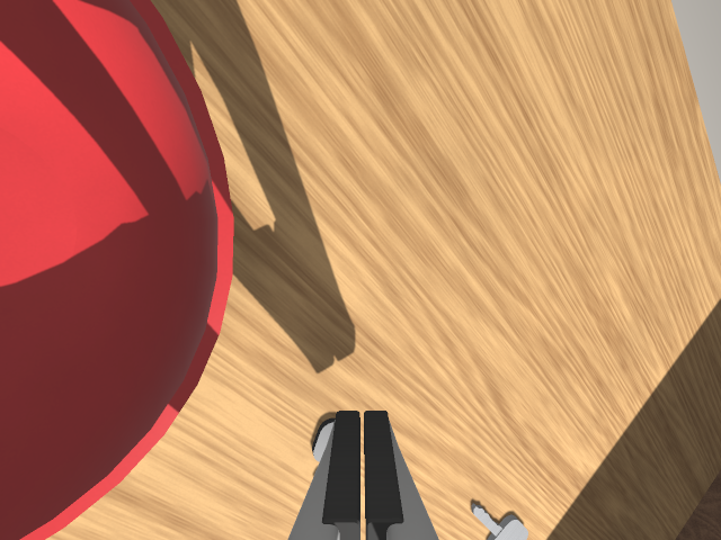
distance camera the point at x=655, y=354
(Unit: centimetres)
21.6 cm
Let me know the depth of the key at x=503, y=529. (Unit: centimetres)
18.2 cm
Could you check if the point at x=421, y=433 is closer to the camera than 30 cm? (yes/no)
yes
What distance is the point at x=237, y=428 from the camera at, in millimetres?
119 mm
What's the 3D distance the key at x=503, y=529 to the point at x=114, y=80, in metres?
0.270 m
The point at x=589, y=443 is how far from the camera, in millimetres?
205 mm
